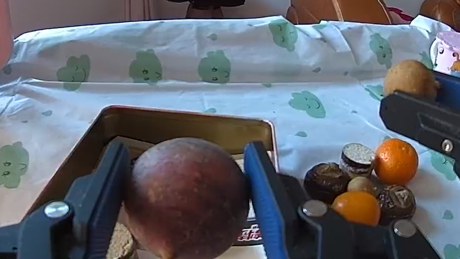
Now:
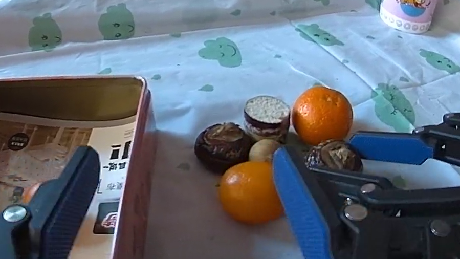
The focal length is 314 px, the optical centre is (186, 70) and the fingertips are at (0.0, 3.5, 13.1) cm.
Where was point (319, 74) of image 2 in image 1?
[387, 129]
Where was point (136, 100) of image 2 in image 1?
[257, 139]
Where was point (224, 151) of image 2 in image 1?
[331, 185]
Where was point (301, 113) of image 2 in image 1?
[383, 159]
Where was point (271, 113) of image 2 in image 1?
[363, 156]
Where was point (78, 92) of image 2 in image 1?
[193, 127]
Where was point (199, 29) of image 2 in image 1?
[286, 81]
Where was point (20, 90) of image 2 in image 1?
[142, 118]
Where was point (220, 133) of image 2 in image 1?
[326, 171]
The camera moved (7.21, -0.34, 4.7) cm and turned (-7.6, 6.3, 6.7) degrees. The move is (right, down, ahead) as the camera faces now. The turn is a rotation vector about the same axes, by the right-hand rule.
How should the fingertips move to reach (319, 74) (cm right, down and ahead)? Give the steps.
Same point in image 1: (387, 129)
Lens distortion: too large to triangulate
Depth ≈ 28.1 cm
Right of the camera ≈ 12.7 cm
Down from the camera ≈ 0.4 cm
From the fingertips = (right, down, depth) - fingertips = (12.7, 0.4, 28.1) - (0.0, 3.5, 13.1) = (12.7, -3.1, 15.0) cm
Between the fingers? no
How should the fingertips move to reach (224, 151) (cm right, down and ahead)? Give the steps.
Same point in image 1: (331, 185)
Lens distortion: too large to triangulate
Depth ≈ 18.9 cm
Right of the camera ≈ 2.4 cm
Down from the camera ≈ 5.1 cm
From the fingertips = (right, down, depth) - fingertips = (2.4, 5.1, 18.9) - (0.0, 3.5, 13.1) = (2.4, 1.6, 5.8) cm
Between the fingers? no
